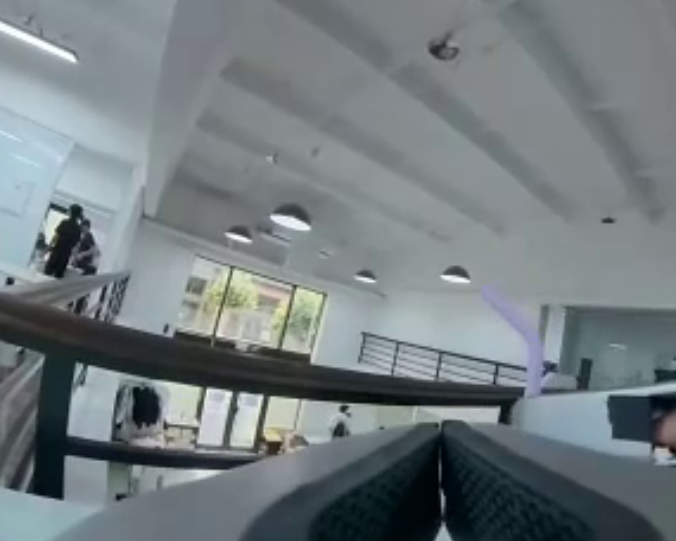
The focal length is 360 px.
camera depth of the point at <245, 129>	4.9 m.
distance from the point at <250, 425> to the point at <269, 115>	6.6 m.
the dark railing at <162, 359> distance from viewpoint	0.7 m.
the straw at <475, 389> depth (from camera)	No straw visible.
